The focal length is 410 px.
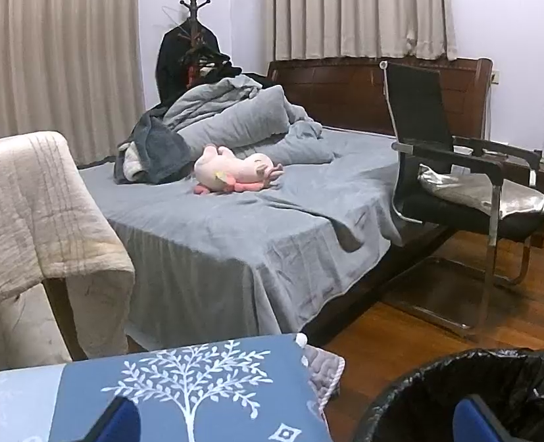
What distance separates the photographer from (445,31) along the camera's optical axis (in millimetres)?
2306

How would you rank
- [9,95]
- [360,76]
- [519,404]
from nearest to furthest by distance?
[519,404] → [9,95] → [360,76]

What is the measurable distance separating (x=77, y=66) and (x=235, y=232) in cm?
225.1

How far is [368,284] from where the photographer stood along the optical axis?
55.76 inches

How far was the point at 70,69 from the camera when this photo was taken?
7.992ft

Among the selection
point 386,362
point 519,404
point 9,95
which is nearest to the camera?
point 519,404

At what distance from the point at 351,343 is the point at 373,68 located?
83.44 inches

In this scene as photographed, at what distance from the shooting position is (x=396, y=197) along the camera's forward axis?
144.3 centimetres

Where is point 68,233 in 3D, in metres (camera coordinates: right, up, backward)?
(-0.377, -0.009, -0.681)

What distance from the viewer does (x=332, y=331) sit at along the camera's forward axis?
52.58 inches

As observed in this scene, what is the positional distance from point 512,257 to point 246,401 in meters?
1.941

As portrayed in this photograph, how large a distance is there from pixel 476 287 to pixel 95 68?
9.127 ft

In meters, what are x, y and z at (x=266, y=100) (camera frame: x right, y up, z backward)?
(-0.031, 0.545, -1.762)

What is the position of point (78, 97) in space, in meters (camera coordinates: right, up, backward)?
(-1.360, 0.920, -2.548)

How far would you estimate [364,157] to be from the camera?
75.13 inches

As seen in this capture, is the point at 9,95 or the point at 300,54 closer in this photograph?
the point at 9,95

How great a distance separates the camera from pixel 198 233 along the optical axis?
1081 millimetres

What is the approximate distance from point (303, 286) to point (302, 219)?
189mm

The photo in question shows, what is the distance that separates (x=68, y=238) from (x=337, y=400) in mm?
834

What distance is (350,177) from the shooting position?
1.560m

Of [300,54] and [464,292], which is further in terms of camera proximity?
[300,54]

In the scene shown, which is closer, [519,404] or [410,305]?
[519,404]

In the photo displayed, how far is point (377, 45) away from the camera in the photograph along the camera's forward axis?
2.637m
